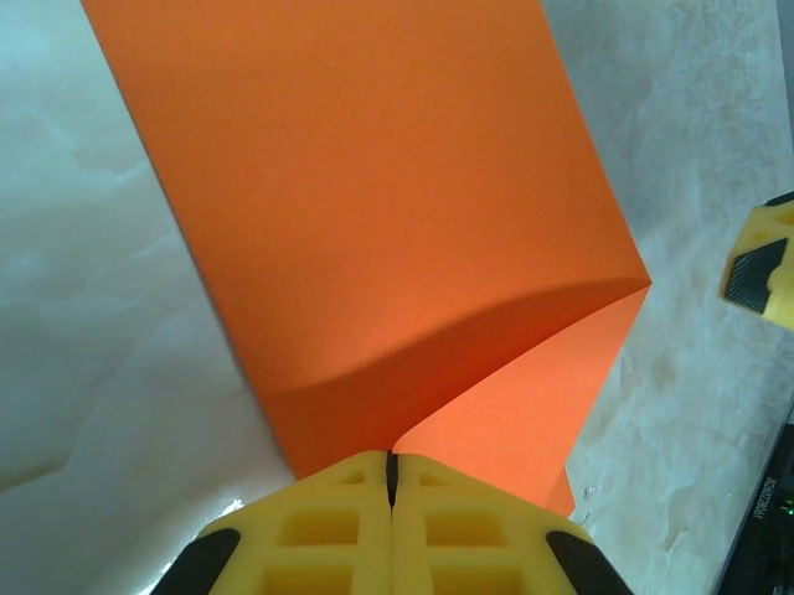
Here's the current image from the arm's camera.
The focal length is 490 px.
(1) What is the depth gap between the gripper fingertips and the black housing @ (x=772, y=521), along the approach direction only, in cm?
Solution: 16.5 centimetres.
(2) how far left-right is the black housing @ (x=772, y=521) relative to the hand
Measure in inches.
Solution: 10.3 inches to the right.
